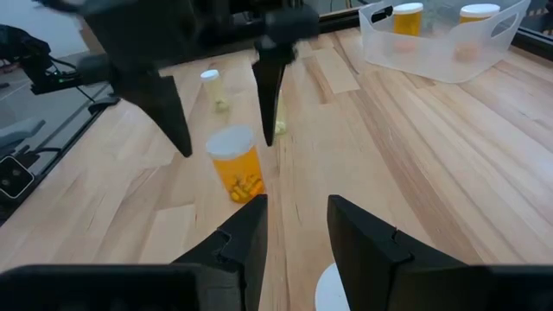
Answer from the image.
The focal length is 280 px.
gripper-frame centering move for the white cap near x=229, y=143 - 5 cm left, then 2 cm down
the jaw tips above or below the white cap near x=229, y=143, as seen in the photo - below
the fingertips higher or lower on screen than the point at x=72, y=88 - lower
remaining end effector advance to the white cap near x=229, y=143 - 14 cm
